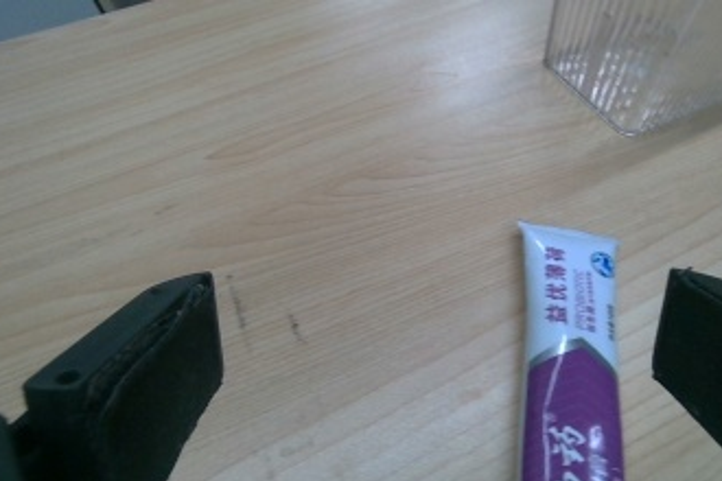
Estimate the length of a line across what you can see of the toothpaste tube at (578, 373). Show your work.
Real size ≈ 3.4 cm
Opposite edges: (526, 373), (615, 373)
Size in the image = 615 − 526 = 89 px
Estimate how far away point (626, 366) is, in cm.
19.2
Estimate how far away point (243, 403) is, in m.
0.190
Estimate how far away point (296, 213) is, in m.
0.241
